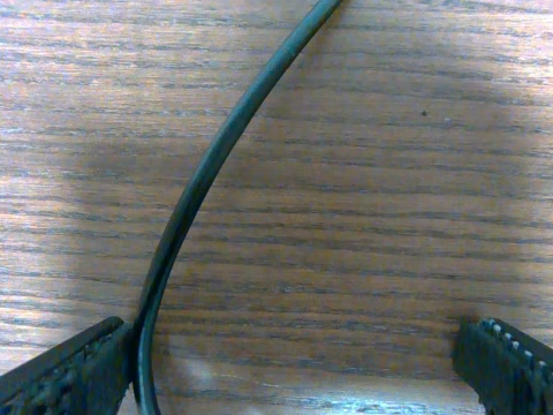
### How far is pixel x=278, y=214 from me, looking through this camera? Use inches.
3.9 inches

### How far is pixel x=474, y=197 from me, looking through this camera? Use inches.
3.7 inches

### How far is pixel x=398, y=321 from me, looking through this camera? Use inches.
3.8 inches

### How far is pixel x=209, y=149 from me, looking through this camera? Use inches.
3.9 inches

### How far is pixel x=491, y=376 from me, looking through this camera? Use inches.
3.0 inches

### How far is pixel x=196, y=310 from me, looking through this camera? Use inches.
3.9 inches

